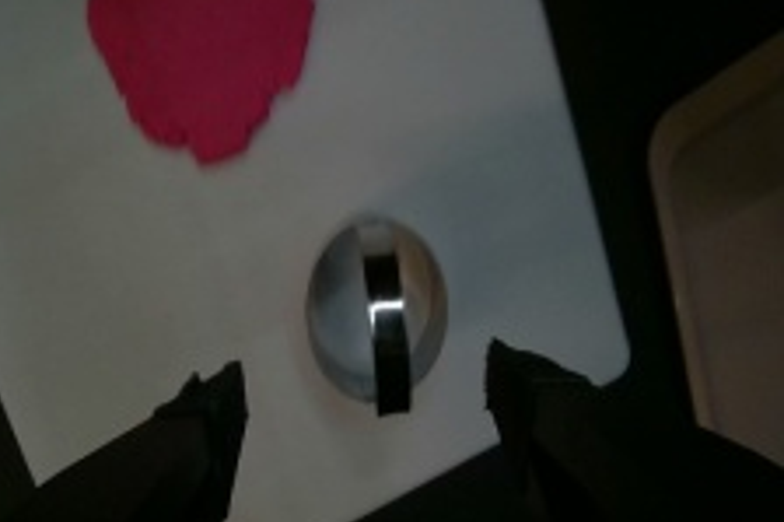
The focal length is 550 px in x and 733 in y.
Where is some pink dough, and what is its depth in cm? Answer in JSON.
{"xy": [201, 5], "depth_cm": 22.5}
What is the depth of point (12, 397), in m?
0.241
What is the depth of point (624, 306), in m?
0.252
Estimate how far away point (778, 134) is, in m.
0.243
